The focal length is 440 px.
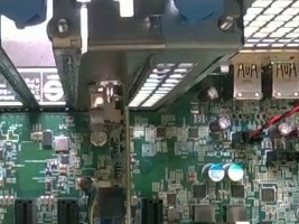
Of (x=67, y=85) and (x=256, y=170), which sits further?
(x=256, y=170)

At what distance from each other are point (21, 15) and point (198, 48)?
0.045 metres

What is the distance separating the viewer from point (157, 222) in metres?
0.212

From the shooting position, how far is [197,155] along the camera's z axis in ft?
0.733

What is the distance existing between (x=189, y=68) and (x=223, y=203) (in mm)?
106

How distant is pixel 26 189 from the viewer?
208mm

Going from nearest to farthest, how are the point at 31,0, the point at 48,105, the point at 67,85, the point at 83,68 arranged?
the point at 31,0 < the point at 83,68 < the point at 67,85 < the point at 48,105

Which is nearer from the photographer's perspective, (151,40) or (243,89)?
(151,40)

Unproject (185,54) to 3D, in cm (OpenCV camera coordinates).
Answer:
(0.9, -1.5, 12.0)

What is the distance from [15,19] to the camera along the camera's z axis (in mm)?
102

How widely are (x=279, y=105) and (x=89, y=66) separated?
0.128m

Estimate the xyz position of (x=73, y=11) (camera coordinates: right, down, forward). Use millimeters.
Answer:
(-19, -25, 111)

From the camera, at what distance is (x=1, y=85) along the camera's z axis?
0.161 meters

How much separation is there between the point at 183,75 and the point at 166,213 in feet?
0.305

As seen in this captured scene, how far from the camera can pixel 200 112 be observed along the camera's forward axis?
0.227 meters

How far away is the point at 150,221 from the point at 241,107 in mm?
71

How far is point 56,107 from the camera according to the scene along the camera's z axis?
0.694 ft

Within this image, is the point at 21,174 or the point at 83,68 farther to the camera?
the point at 21,174

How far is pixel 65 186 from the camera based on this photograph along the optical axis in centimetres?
21.1

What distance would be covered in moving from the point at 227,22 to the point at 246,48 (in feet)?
0.271

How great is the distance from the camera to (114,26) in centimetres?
11.3

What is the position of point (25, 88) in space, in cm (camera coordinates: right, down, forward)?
(-4.8, -0.9, 16.6)

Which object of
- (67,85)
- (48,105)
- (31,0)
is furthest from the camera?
(48,105)
